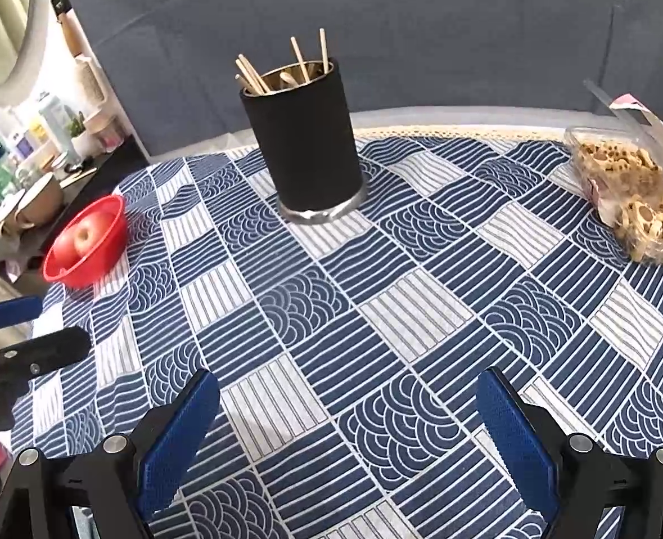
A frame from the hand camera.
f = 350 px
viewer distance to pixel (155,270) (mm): 412
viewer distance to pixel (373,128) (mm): 516
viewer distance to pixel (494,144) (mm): 420
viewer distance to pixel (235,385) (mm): 283
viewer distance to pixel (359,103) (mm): 534
